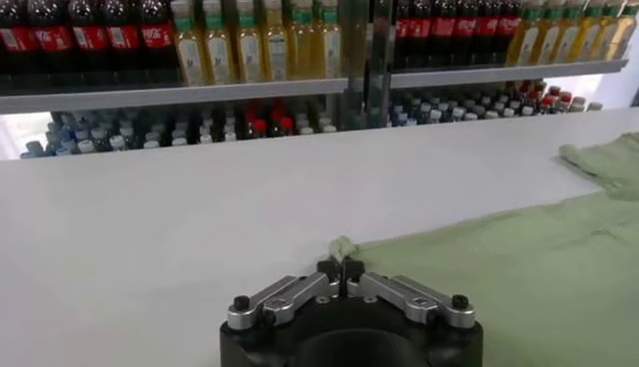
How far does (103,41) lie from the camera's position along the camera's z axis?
0.68m

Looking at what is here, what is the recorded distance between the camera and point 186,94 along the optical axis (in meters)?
0.73

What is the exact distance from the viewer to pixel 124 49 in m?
0.69

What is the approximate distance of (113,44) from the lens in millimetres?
690
